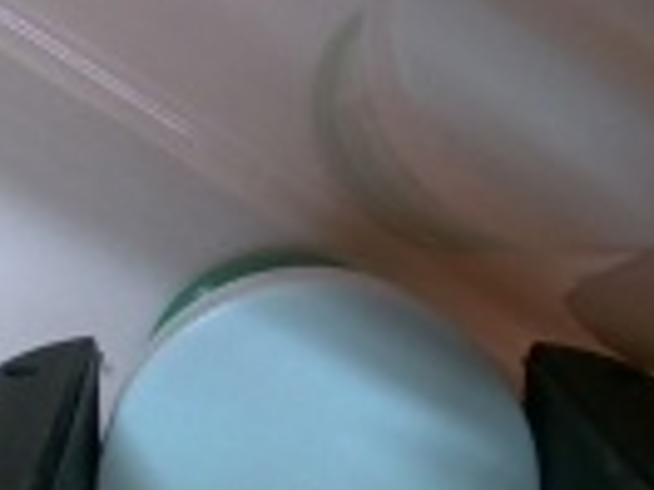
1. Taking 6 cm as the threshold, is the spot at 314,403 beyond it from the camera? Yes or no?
Yes
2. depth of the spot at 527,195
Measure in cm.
Roughly 15.2 cm
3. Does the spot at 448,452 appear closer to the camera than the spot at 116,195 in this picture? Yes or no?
Yes
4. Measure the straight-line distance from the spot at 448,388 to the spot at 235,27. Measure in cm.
Roughly 7.4 cm
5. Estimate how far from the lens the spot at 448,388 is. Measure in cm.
Roughly 8.9 cm
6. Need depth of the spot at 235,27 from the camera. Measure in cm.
Roughly 14.7 cm
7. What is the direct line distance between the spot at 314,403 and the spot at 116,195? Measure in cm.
Roughly 6.9 cm
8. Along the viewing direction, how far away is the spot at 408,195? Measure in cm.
Roughly 15.1 cm
